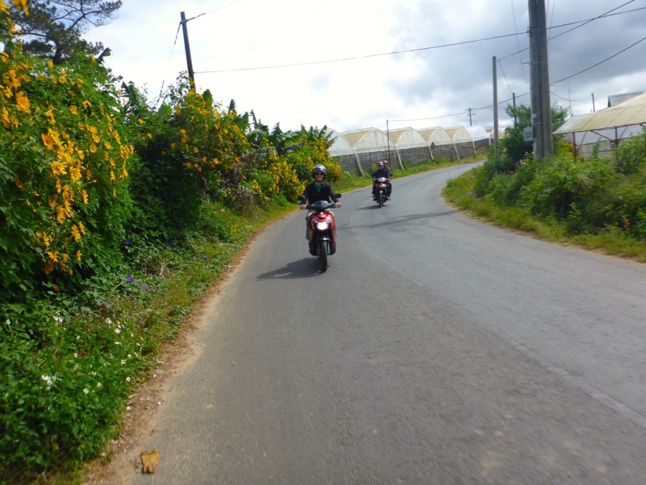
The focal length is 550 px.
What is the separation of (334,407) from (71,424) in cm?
189

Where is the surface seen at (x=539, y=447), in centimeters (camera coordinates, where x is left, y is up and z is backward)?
(-134, -127, -342)

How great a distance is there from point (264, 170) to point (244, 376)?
2000 cm

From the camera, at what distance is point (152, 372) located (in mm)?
5496

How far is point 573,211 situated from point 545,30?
234 inches

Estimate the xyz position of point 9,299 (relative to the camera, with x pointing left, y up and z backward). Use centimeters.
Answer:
(323, -58, -568)

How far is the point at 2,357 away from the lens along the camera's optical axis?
4.46 meters

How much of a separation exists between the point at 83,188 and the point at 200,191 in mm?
6926

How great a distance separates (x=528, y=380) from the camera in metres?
4.41

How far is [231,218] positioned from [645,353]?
1426cm

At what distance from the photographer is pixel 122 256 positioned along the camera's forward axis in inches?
336

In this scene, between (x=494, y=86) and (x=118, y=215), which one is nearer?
(x=118, y=215)

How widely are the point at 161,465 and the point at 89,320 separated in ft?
10.2

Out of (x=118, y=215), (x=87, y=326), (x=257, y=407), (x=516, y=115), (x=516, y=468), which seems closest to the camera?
(x=516, y=468)

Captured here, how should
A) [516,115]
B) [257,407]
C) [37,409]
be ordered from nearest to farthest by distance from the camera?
[37,409]
[257,407]
[516,115]

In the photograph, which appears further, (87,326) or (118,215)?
(118,215)

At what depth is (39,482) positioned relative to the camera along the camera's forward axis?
3.48 meters

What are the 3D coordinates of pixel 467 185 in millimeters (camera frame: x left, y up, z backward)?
(-6382, 2517, -24297)

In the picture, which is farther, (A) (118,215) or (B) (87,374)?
(A) (118,215)

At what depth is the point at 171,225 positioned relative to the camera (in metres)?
11.8

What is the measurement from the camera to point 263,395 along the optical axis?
15.4ft

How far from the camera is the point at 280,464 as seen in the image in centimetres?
358

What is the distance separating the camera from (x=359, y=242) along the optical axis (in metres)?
12.8
